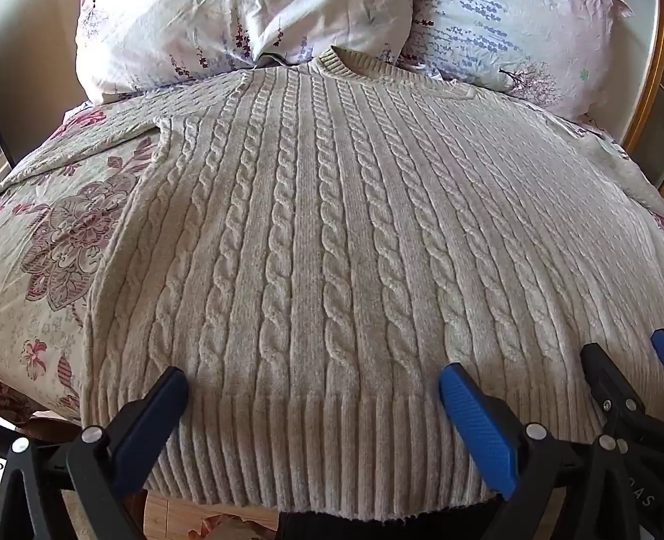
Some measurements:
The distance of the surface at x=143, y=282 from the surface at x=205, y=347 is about 0.053 m.
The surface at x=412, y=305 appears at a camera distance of 0.129 m.
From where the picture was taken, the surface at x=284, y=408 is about 0.099 m away.
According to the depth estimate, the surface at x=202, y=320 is 0.119 m from the camera.
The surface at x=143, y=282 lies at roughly 0.129 m from the camera.
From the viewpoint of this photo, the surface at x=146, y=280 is 0.129 m away.
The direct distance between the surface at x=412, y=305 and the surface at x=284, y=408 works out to 0.069 m.
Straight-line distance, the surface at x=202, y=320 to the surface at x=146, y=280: 0.041 m.
